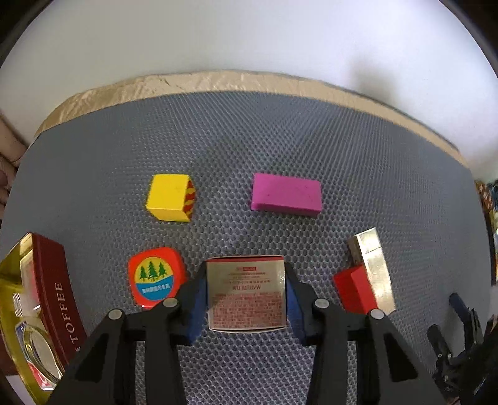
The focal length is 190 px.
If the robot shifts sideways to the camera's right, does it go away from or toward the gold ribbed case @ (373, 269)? toward
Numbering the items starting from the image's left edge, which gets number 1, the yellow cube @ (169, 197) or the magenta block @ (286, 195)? the yellow cube
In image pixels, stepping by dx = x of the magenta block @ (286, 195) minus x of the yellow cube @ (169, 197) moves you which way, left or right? right
